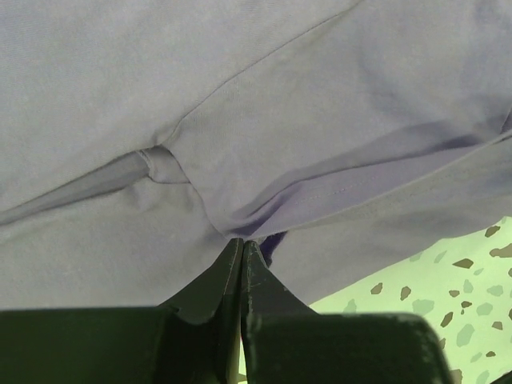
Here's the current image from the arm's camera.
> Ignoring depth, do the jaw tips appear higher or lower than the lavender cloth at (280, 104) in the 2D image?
In the 2D image, the jaw tips appear lower than the lavender cloth at (280, 104).
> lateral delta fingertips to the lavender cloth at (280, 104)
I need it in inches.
My estimate is 0.7 in to the right.
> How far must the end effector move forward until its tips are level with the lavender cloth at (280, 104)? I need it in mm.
That'd be 63 mm.
